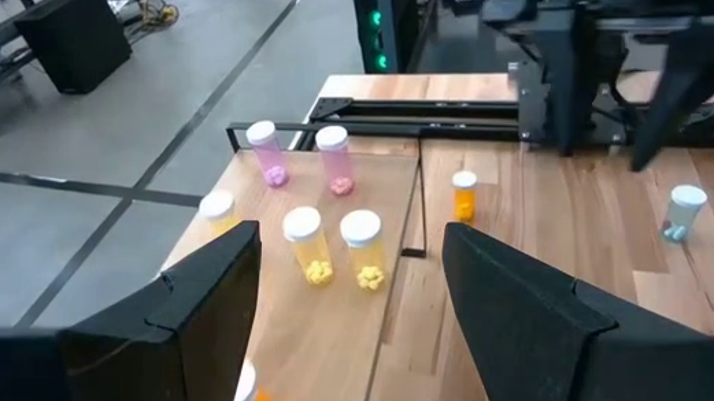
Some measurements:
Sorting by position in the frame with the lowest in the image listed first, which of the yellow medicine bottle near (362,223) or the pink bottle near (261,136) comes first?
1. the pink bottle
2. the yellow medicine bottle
2

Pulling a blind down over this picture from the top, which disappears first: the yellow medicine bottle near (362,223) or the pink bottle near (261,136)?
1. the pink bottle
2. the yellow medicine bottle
1

